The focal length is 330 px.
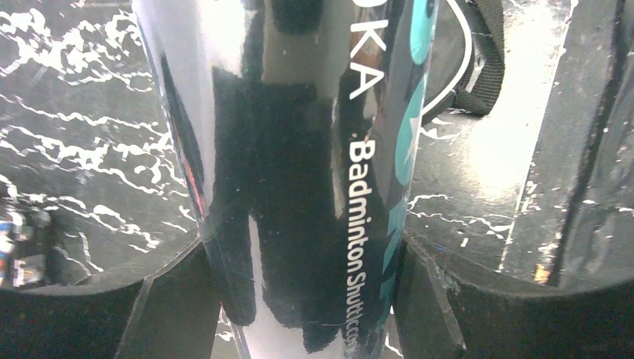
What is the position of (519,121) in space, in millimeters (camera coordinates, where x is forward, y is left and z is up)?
(222, -144, 42)

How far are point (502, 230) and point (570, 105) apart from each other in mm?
95

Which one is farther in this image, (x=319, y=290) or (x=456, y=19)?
(x=456, y=19)

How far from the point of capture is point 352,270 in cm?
8.6

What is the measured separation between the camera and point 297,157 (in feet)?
0.219

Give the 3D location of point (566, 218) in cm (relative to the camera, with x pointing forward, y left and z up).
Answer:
(22.1, -17.6, -2.5)

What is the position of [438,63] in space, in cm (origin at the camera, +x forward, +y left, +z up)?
(21.4, -8.5, 8.0)

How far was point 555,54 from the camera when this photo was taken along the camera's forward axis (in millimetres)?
215

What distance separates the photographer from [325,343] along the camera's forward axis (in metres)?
0.100

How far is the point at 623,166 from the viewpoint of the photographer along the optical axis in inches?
8.22

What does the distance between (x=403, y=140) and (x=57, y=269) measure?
428mm

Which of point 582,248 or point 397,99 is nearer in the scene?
point 397,99

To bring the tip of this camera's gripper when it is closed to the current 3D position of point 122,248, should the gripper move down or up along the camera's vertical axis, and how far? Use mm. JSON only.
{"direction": "down", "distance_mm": 49}

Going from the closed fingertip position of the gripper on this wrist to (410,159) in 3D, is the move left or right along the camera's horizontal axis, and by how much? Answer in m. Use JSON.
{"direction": "right", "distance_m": 0.026}

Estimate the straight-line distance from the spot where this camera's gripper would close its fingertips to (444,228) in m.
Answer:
0.135

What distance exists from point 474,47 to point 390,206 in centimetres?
20.2

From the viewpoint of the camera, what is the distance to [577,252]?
21.9cm

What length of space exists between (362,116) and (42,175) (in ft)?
1.407

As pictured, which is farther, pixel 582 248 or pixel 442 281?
pixel 582 248

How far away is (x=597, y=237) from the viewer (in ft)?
0.704

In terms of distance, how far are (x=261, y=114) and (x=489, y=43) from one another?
227mm

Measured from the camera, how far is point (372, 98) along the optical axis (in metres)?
0.062

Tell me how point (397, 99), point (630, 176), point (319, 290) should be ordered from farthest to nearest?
point (630, 176) > point (319, 290) > point (397, 99)

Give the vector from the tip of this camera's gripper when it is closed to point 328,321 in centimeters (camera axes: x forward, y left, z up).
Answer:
(-5.5, -0.7, -2.3)

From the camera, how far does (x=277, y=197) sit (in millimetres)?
72

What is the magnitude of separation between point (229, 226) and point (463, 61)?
19.6 centimetres

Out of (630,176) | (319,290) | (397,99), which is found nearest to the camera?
(397,99)
